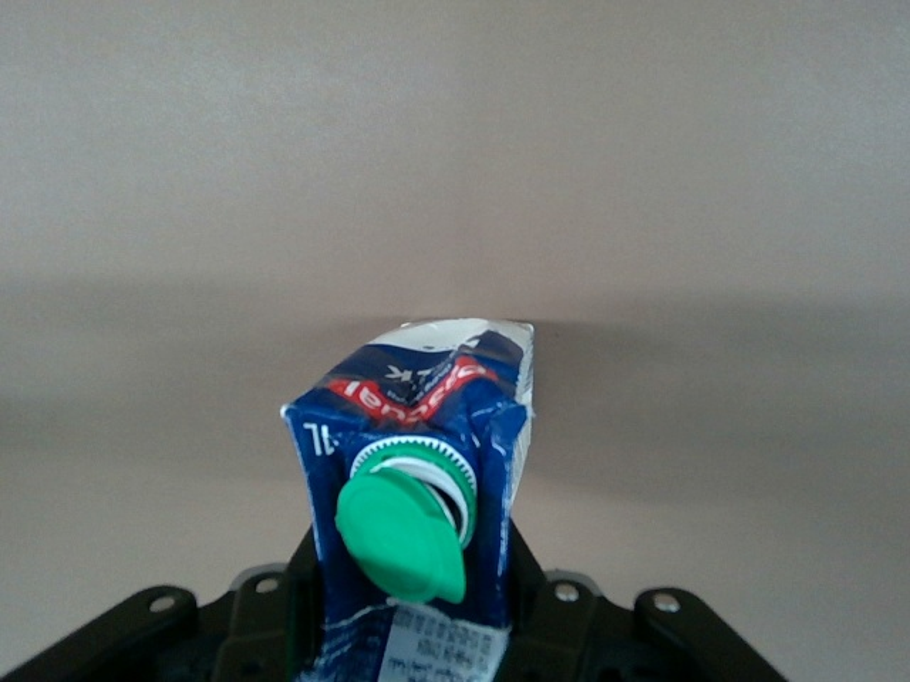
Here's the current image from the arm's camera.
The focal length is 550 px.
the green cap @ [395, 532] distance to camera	11 cm
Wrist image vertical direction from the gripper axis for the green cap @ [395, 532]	up
